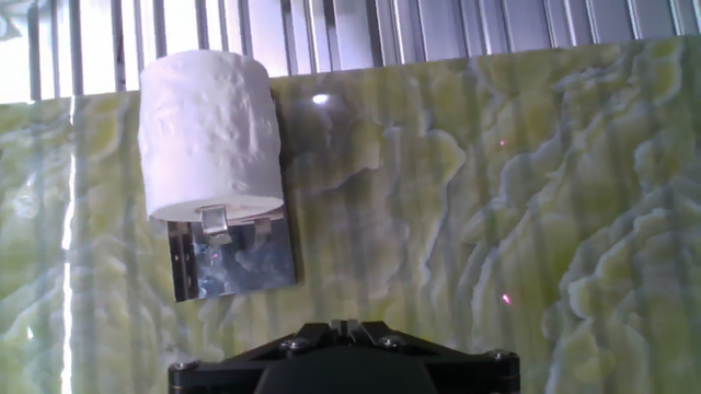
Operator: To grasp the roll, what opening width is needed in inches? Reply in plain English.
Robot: Probably around 3.9 inches.
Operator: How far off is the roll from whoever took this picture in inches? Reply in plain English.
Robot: Approximately 13.1 inches.
